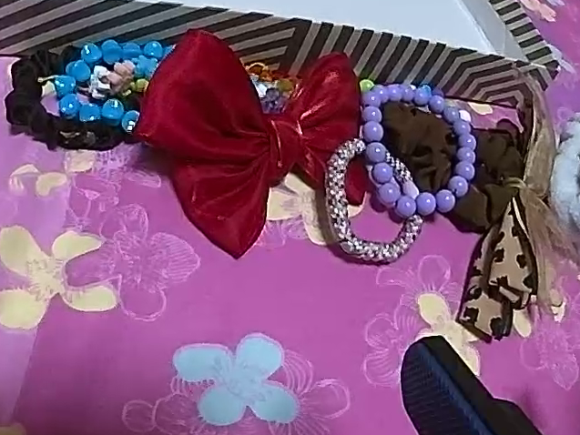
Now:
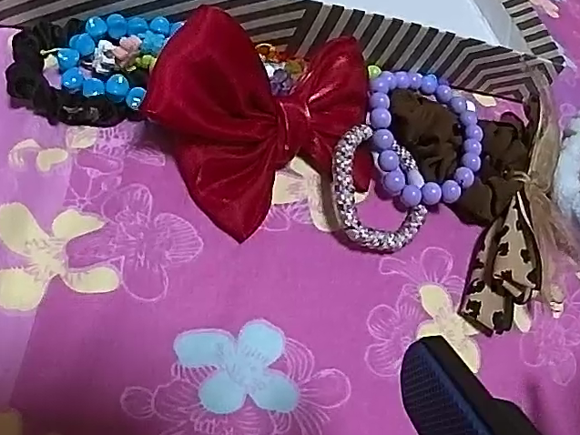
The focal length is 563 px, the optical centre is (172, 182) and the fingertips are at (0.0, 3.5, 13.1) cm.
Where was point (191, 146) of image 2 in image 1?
[186, 167]
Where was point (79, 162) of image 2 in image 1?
[78, 185]
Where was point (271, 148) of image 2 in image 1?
[264, 166]
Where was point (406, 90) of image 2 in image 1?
[398, 102]
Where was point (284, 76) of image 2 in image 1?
[276, 95]
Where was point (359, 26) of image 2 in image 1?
[349, 42]
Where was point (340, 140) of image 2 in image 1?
[332, 155]
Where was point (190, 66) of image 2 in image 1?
[182, 89]
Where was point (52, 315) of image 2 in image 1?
[52, 333]
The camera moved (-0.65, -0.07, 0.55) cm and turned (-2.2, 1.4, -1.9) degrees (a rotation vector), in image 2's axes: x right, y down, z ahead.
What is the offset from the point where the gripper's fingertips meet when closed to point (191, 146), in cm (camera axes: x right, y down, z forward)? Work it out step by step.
In image 1: (186, 167)
Lens distortion: small
With the camera's turn undone = (186, 167) rotated by (2.2, -1.4, 1.9) degrees = (173, 146)
Disparity in x = 173 - 191 = -18 px
Pixels from centre = 173 - 172 = 1 px
Depth = (focal length · move right - pixels from centre · move ahead) / disparity = (563 · (-0.65) - 1 · 0.55) / (-18) = (-365.95 - 0.55) / (-18) = -366.5 / (-18) = 20.4 cm
Right of the camera = (x - centre x) · depth / focal length = (191 - 172) · 20.4 / 563 = 0.7 cm
Down from the camera = (y - centre y) · depth / focal length = (146 - 182) · 20.4 / 563 = -1.3 cm
Offset = (right, down, depth) - fingertips = (0.7, -1.3, 20.4) - (0.0, 3.5, 13.1) = (0.7, -4.8, 7.3) cm
If I closed now, would that point be between the fingertips? no
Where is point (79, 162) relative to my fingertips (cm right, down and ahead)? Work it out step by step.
In image 1: (78, 185)
Lens distortion: small
With the camera's turn undone = (78, 185) rotated by (2.2, -1.4, 1.9) degrees = (64, 160)
Disparity in x = 64 - 79 = -15 px
Pixels from centre = 64 - 172 = -108 px
Depth = (focal length · move right - pixels from centre · move ahead) / disparity = (563 · (-0.65) - (-108) · 0.55) / (-15) = (-365.95 - (-59.4)) / (-15) = -306.55 / (-15) = 20.4 cm
Right of the camera = (x - centre x) · depth / focal length = (79 - 172) · 20.4 / 563 = -3.4 cm
Down from the camera = (y - centre y) · depth / focal length = (162 - 182) · 20.4 / 563 = -0.7 cm
Offset = (right, down, depth) - fingertips = (-3.4, -0.7, 20.4) - (0.0, 3.5, 13.1) = (-3.4, -4.2, 7.3) cm
If I closed now, would that point be between the fingertips? no
